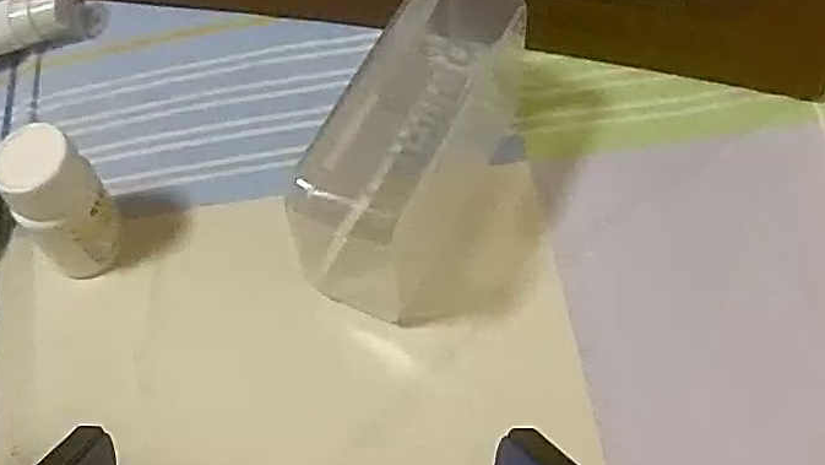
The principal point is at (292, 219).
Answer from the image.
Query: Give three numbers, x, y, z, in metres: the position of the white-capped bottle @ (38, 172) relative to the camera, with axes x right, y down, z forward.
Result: -0.072, -0.016, 0.242
